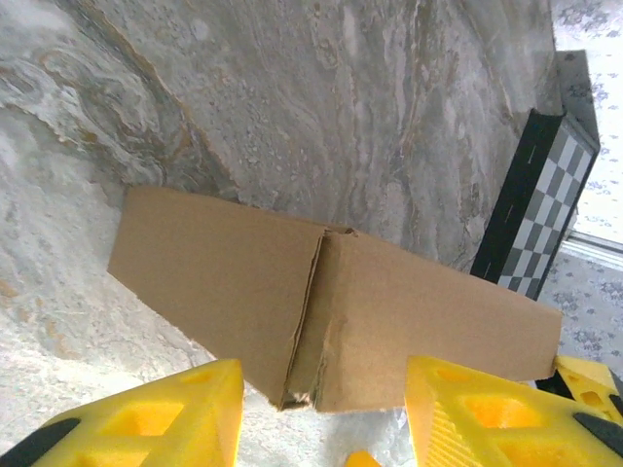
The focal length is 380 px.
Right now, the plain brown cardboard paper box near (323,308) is 17mm from the gripper tips.
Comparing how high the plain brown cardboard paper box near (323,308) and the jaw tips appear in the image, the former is higher.
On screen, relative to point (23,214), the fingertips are lower.
